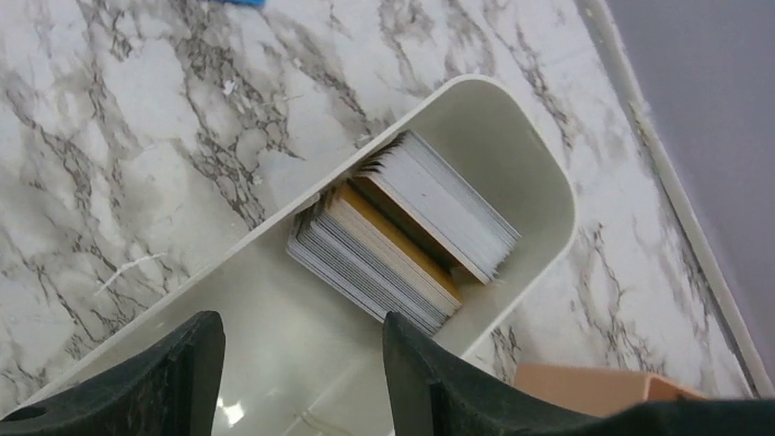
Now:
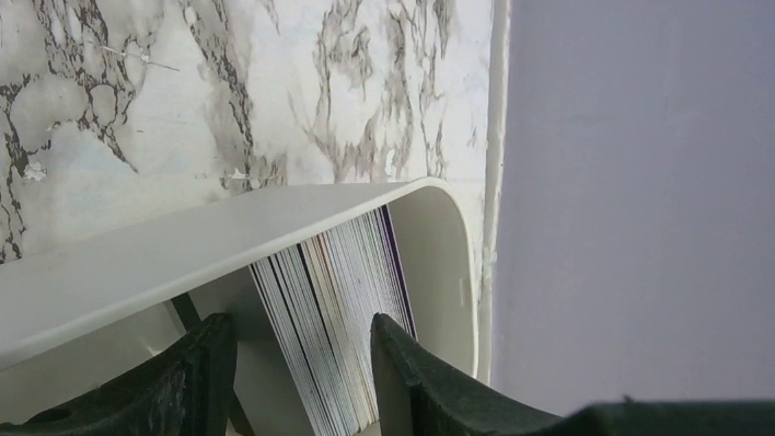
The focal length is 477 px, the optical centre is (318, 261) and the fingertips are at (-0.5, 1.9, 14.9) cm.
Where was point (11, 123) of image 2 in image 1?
[239, 161]
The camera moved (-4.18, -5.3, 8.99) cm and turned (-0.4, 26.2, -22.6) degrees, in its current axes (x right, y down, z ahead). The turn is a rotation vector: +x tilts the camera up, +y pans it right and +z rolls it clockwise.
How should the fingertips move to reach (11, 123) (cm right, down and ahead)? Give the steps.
Match in image 1: (239, 161)
Lens distortion: small
With the camera's turn undone = (239, 161) rotated by (0.4, -26.2, 22.6) degrees = (43, 64)
Disparity in y = 64 - 123 = -59 px
Pixels from centre = 64 - 261 = -197 px
Depth = (focal length * move down - pixels from centre * move ahead) / disparity = (477 * (-5.3) - (-197) * 8.99) / (-59) = (-2528.1 - (-1771.03)) / (-59) = -757.07 / (-59) = 12.8 cm
Right of the camera = (x - centre x) * depth / focal length = (11 - 318) * 12.8 / 477 = -8.2 cm
Down from the camera = (y - centre y) * depth / focal length = (123 - 261) * 12.8 / 477 = -3.7 cm
From the fingertips = (right, down, depth) - fingertips = (-8.2, -3.7, 12.8) - (-0.5, 1.9, 14.9) = (-7.7, -5.6, -2.1) cm
Would the fingertips close on that exact spot? no
